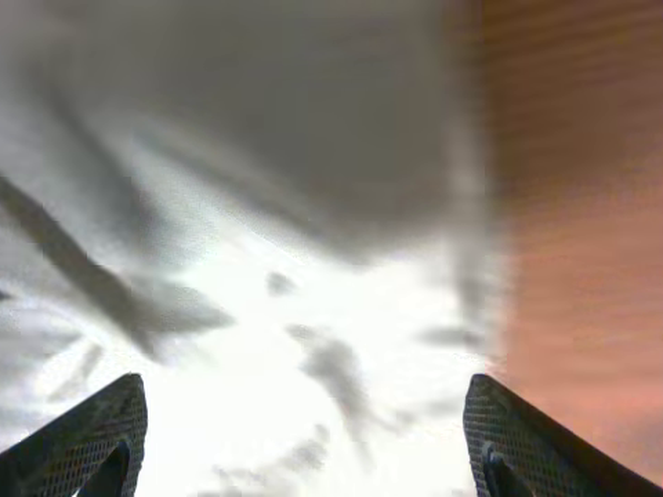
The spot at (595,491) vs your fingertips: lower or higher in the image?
Lower
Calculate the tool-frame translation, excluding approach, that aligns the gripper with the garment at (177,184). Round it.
3 cm left, then 4 cm up
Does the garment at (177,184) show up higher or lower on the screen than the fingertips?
Higher
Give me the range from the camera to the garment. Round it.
About 11 cm
